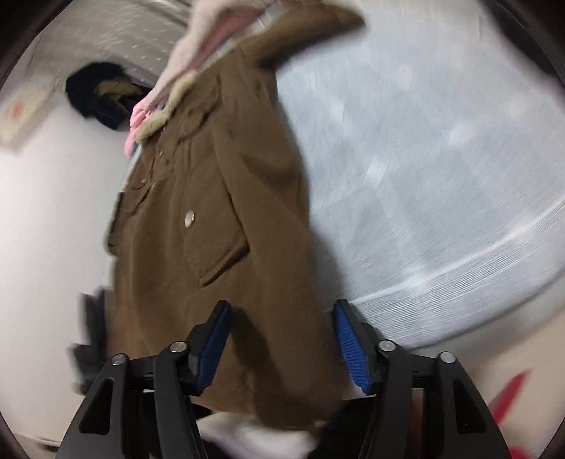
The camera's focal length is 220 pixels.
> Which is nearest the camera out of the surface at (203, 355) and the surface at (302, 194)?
the surface at (203, 355)
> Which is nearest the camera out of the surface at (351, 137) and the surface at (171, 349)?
the surface at (171, 349)
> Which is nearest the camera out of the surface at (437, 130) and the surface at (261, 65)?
the surface at (437, 130)
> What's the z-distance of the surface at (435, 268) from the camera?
9.1 cm
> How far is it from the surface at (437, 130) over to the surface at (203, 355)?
17.2 cm
